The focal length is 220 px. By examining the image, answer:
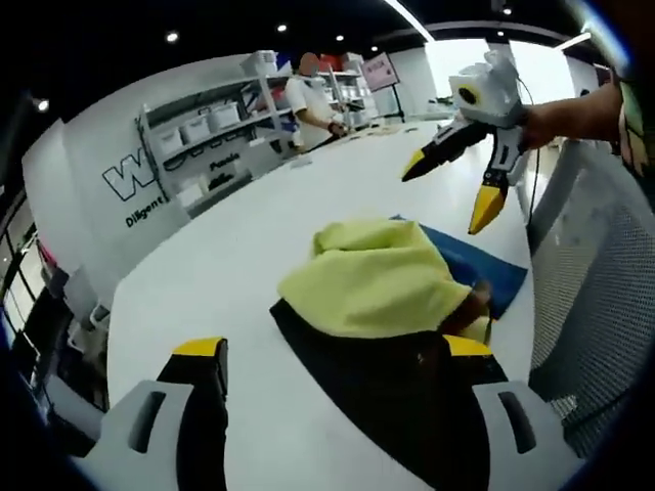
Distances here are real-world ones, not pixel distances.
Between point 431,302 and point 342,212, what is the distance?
31.4 cm

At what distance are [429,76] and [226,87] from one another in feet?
14.870

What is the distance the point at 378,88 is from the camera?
6.065ft

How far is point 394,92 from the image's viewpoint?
5.938 feet

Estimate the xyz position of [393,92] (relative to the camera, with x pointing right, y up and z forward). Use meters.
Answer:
(0.649, 1.622, 1.822)

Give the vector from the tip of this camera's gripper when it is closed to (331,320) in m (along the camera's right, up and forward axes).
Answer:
(0.001, -0.020, 0.071)

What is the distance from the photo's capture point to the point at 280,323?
22.5 cm

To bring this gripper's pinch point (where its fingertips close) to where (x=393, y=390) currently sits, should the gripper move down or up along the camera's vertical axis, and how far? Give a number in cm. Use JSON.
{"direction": "down", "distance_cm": 6.8}

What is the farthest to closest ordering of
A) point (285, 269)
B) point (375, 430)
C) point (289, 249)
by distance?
point (289, 249) → point (285, 269) → point (375, 430)

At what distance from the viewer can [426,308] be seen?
0.538 feet

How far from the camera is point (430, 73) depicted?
3554mm

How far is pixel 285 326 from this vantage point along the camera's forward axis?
0.224 metres

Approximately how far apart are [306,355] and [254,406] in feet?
0.257

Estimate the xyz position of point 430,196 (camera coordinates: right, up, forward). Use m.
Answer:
(0.195, 0.097, 0.394)

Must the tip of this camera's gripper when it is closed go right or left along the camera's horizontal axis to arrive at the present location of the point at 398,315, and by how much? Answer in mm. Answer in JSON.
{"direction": "right", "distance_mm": 59}

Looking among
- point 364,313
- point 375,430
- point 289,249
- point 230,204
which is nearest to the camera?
point 375,430

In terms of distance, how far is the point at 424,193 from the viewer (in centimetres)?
41.1

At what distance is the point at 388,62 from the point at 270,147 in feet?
5.364

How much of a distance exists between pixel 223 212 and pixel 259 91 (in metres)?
2.944

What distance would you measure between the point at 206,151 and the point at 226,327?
2813 millimetres

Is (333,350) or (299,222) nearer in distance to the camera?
(333,350)

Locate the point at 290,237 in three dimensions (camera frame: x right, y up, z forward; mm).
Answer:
(-82, 15, 420)

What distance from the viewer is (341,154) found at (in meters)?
1.005

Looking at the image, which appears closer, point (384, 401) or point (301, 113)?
point (384, 401)

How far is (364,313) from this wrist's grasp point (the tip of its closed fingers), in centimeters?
6.5

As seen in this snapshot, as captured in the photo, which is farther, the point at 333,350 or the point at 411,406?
the point at 333,350

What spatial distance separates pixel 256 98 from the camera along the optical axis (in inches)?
103.37
